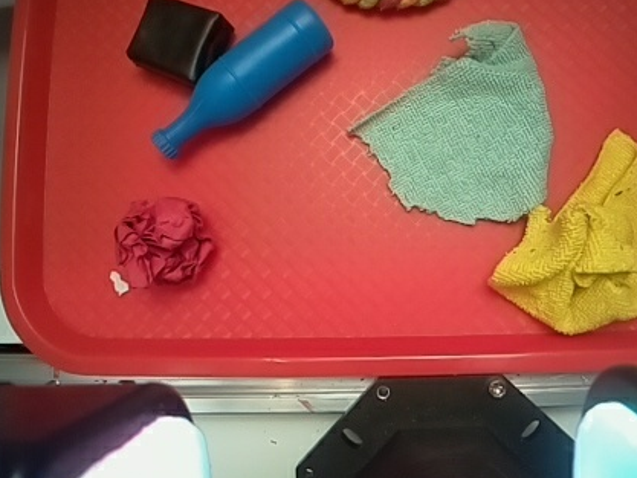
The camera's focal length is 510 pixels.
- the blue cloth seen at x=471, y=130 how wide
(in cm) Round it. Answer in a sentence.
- The estimated width of the blue cloth seen at x=471, y=130 is 10cm.
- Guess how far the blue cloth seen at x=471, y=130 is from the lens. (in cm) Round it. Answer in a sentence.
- In this image, the depth of the blue cloth seen at x=471, y=130 is roughly 27cm.
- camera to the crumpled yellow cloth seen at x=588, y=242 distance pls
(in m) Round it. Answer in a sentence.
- The crumpled yellow cloth seen at x=588, y=242 sits 0.24m from the camera.
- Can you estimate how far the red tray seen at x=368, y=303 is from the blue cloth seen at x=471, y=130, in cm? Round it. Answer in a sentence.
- Taking depth into account, the blue cloth seen at x=471, y=130 and the red tray seen at x=368, y=303 are 11cm apart.
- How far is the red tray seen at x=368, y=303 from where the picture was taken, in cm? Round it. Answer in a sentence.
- From where the picture was taken, the red tray seen at x=368, y=303 is about 28cm away.
